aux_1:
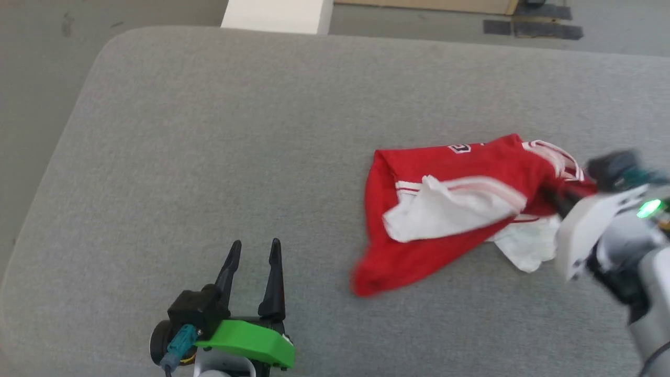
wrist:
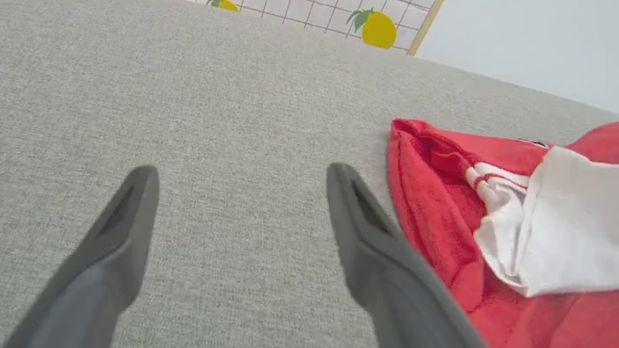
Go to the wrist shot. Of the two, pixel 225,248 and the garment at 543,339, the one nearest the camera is pixel 225,248.
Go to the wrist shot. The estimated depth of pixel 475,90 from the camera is 43.5 cm.
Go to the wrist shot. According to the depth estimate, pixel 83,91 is 23.4 cm from the camera.
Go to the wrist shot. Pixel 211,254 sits 19.1 cm from the camera.
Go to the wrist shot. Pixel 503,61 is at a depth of 125.3 cm.
